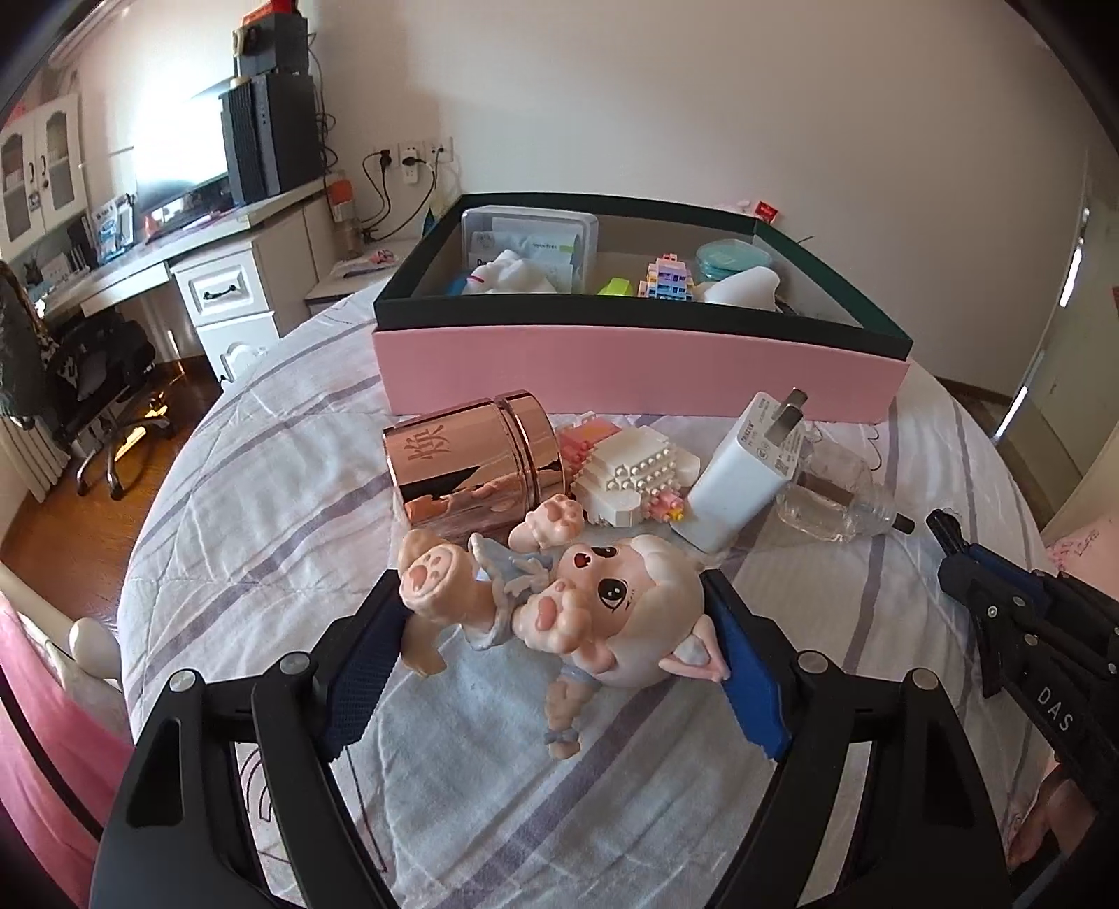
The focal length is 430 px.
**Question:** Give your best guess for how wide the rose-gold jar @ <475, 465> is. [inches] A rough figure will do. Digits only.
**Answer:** 2

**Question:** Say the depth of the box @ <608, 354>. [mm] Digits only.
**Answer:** 180

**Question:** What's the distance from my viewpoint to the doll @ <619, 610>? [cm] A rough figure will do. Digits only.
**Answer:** 9

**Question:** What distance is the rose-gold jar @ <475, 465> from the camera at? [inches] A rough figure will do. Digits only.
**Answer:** 5

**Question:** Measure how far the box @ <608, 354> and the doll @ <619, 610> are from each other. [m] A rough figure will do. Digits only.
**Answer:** 0.12

